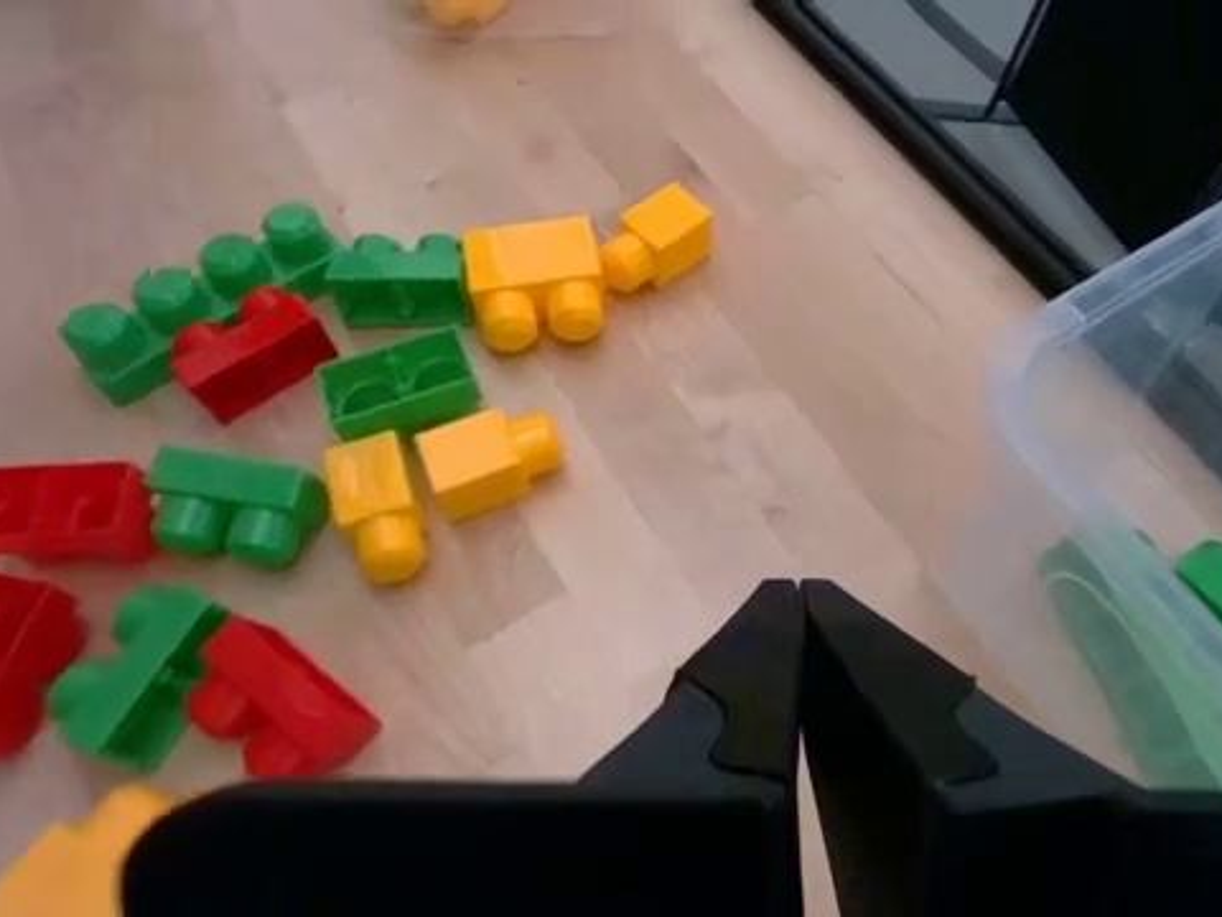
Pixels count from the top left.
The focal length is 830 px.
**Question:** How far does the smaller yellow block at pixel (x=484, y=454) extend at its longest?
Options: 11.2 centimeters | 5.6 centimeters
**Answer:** 5.6 centimeters

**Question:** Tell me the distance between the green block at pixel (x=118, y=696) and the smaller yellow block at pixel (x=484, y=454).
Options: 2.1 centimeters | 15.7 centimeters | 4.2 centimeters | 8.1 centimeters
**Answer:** 15.7 centimeters

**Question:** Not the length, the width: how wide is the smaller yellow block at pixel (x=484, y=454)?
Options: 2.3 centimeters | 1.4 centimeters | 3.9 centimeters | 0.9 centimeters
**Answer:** 3.9 centimeters

